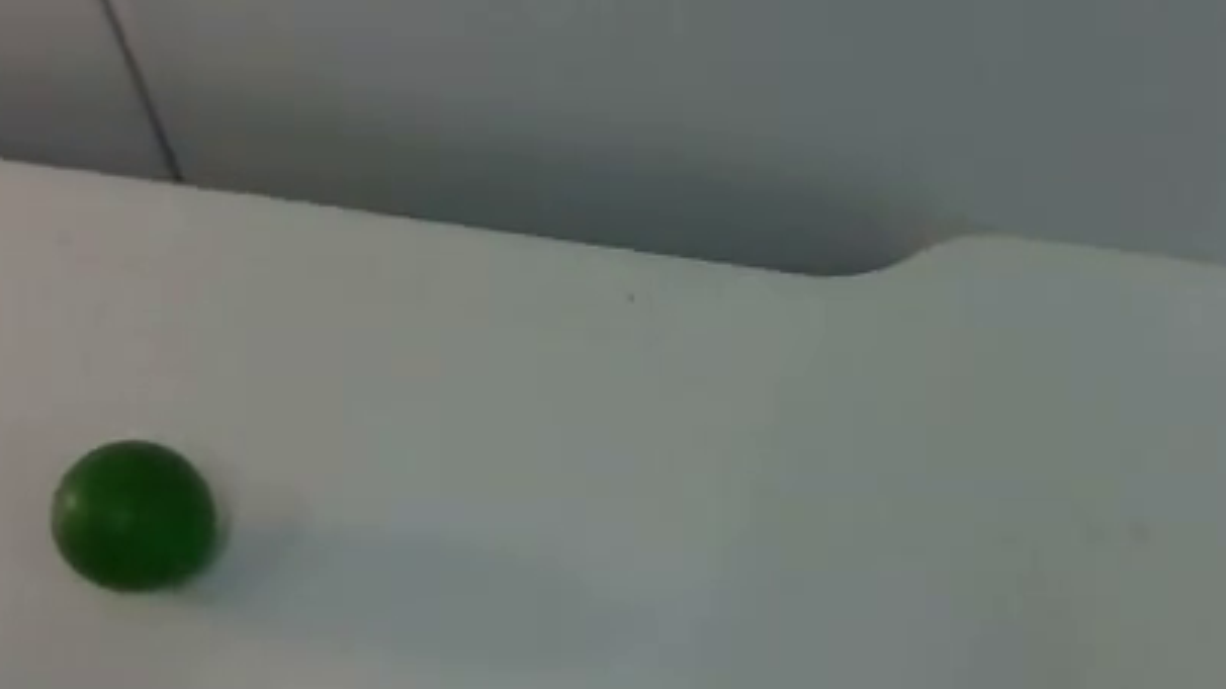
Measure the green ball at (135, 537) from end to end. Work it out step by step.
Actual size: about 4.2 cm
Edge pixels: (135, 441), (135, 590)
Apparent size = 590 - 441 = 149 px
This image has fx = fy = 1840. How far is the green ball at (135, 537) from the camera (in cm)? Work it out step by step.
Distance = focal length * actual size / apparent size = 1840 * 4.2 / 149 = 51.9 cm
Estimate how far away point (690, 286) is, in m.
0.616
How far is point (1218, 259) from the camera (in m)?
0.625
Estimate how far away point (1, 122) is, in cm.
66.3
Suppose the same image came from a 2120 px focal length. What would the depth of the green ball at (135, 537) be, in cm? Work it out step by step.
Distance = focal length * actual size / apparent size = 2120 * 4.2 / 149 = 59.8 cm
